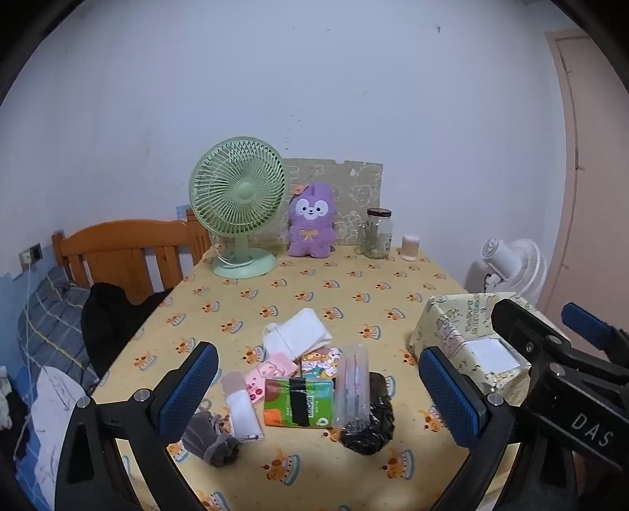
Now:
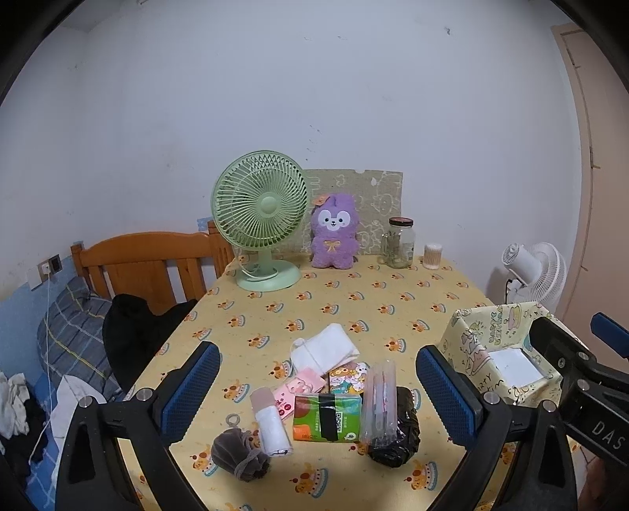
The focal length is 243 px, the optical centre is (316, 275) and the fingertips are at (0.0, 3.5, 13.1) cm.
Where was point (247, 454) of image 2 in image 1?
[215, 438]
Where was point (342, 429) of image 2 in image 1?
[313, 414]
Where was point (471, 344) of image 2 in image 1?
[446, 330]
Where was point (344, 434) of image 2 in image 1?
[316, 419]
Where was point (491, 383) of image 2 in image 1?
[468, 369]
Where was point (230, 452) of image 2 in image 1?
[200, 436]
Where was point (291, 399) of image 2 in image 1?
[262, 383]
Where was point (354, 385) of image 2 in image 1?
[327, 370]
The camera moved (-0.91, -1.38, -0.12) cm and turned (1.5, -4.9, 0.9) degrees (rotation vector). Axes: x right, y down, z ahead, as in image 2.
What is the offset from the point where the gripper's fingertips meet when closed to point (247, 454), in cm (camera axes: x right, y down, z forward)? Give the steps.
Match in image 1: (215, 438)
Lens distortion: too large to triangulate
Estimated depth ~ 17.7 cm
Right of the camera ~ -6.6 cm
Down from the camera ~ 17.0 cm
From the fingertips = (right, down, depth) - fingertips = (-6.6, 17.0, 17.7) - (0.0, 3.5, 13.1) = (-6.6, 13.5, 4.6) cm
Between the fingers? no
